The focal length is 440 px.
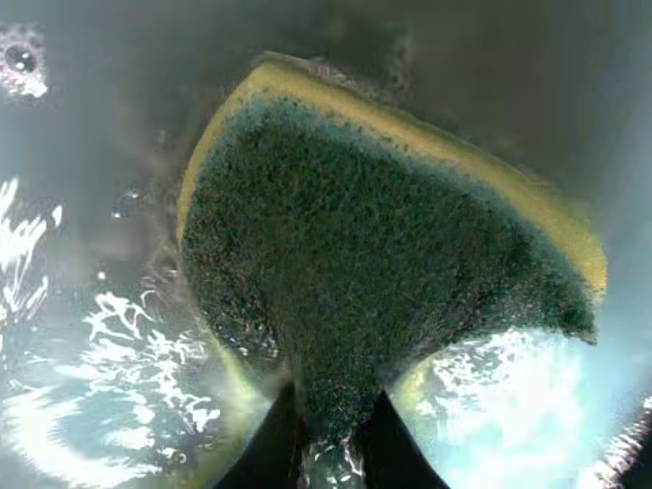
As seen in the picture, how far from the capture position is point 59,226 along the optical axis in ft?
0.257

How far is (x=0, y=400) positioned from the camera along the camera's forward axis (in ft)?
0.306

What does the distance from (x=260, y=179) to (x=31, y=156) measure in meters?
0.037

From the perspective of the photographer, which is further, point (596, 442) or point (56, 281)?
point (596, 442)

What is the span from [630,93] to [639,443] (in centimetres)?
8.0

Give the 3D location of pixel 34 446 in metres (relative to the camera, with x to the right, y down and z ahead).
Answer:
(-0.065, 0.045, 0.099)

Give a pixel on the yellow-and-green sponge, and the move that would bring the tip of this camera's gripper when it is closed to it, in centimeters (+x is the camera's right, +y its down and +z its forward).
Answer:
(385, 258), offset (1.0, -3.2, -1.8)

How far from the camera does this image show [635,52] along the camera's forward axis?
6.9 centimetres

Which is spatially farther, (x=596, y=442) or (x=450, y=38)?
(x=596, y=442)

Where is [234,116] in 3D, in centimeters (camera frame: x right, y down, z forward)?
(-1.5, -2.1, 7.2)

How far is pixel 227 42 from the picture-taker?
67mm

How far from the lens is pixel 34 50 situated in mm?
67

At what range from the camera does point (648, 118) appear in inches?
2.91

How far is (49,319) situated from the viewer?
8.6 centimetres

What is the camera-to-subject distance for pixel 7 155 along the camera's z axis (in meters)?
0.073

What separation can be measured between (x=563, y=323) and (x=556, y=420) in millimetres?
28
